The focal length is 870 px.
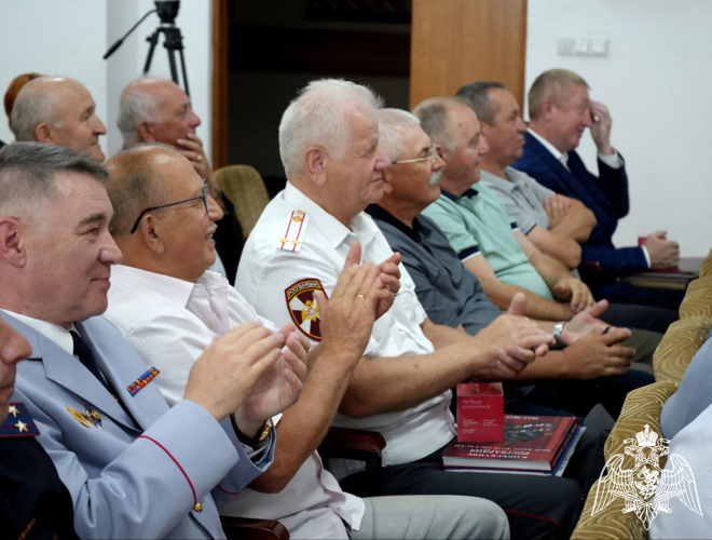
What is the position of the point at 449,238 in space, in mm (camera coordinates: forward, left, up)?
(2969, -317, 108)

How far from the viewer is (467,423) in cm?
203

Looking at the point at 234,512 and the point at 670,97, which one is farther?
the point at 670,97

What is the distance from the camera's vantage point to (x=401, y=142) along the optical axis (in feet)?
8.45

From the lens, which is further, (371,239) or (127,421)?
(371,239)

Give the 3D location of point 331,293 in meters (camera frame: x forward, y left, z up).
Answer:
(1.87, 0.05, -0.05)

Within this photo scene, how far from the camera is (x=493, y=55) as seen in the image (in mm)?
5660

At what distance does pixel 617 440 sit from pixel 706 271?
1883 mm

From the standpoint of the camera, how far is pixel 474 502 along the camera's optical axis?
175 cm

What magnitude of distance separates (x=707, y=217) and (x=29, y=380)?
209 inches

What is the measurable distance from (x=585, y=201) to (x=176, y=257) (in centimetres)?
296

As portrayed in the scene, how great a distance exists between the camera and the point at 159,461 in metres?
1.19

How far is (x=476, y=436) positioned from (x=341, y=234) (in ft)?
1.89

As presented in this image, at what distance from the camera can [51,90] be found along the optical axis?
3.08 meters

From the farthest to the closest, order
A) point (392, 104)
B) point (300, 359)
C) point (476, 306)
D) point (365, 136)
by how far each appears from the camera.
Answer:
point (392, 104), point (476, 306), point (365, 136), point (300, 359)

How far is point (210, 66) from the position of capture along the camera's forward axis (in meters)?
5.64

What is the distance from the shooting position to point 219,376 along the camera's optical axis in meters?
1.28

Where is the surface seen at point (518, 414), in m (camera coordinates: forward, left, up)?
(2.47, -0.46, -0.41)

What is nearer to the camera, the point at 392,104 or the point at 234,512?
the point at 234,512

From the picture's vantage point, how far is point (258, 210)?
3.95 metres

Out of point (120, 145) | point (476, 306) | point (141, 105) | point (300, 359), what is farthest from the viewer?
point (120, 145)

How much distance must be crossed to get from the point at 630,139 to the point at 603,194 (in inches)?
57.9

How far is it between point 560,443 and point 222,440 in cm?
104
